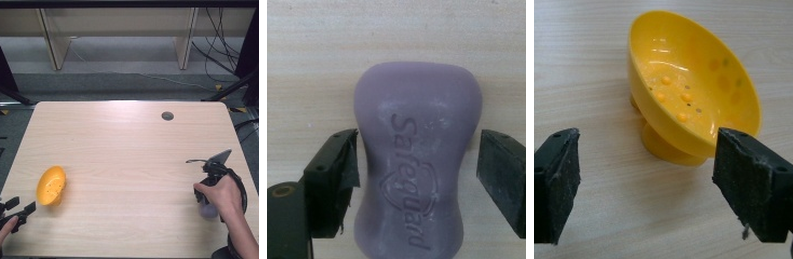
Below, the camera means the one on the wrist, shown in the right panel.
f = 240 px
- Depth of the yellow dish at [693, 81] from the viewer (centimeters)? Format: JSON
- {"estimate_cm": 19.6}
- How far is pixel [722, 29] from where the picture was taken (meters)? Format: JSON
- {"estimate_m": 0.323}
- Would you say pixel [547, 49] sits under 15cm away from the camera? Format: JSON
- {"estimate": false}
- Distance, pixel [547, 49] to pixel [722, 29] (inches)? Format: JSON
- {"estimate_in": 8.7}
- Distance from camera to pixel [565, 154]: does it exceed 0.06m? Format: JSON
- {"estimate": true}
